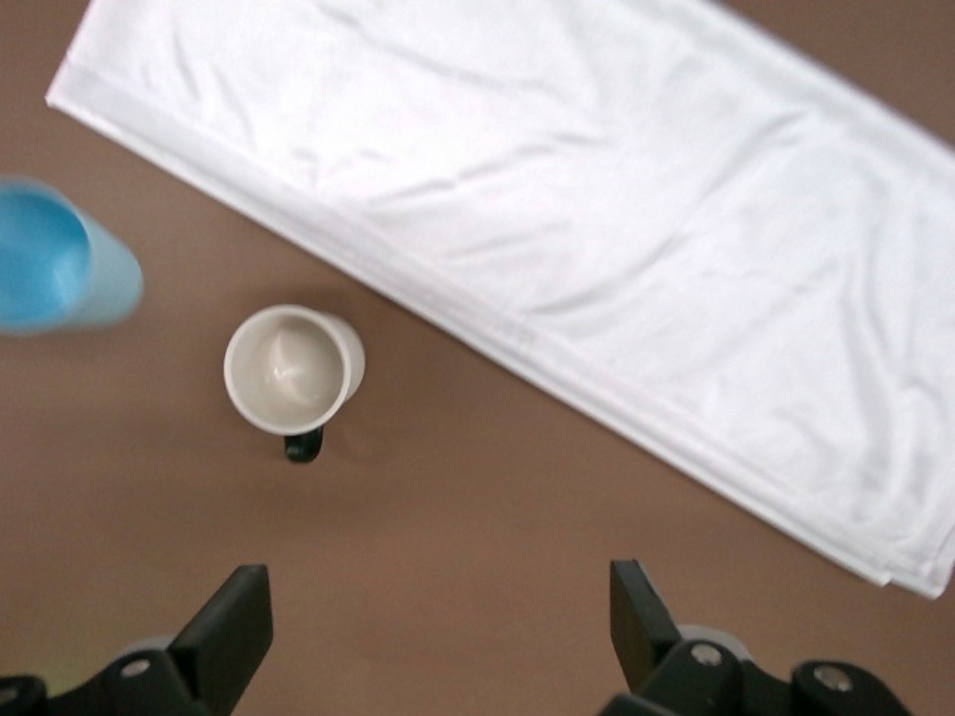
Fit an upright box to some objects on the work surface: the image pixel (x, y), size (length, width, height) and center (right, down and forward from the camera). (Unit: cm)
- white mug: [290, 369]; [11.1, 10.0, 7.7]; [-14.4, 1.0, 47.1] cm

